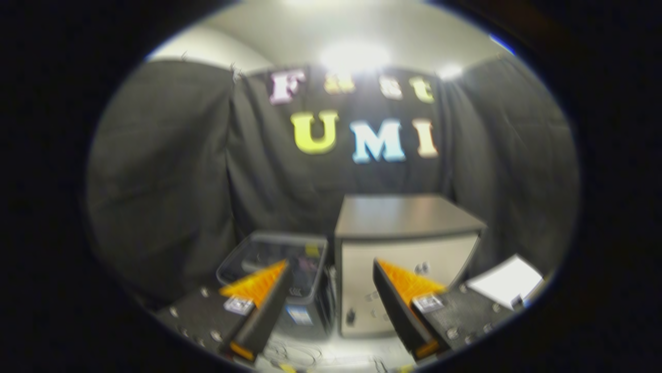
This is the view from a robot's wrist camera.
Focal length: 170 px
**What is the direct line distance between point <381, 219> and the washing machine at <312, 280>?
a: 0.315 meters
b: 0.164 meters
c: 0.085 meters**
a

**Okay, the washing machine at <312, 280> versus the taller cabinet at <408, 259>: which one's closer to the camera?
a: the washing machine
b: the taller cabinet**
b

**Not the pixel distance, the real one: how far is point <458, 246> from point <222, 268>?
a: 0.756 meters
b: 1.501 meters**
a

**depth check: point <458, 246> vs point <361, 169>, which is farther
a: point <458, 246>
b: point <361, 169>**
b

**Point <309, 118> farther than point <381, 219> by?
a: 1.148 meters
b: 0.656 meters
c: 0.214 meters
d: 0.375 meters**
b

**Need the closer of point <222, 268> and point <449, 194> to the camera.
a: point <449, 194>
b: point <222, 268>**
b

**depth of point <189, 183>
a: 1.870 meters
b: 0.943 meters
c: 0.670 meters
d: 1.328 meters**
c

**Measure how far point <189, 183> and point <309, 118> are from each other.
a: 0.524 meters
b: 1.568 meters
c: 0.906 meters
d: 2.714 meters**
c

